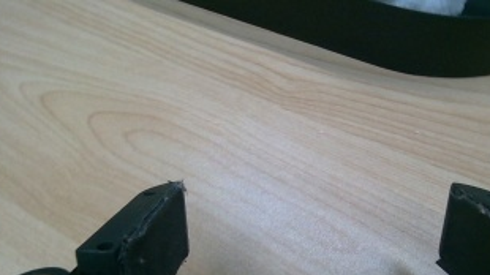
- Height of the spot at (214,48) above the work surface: 0.00 m
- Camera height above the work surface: 0.11 m
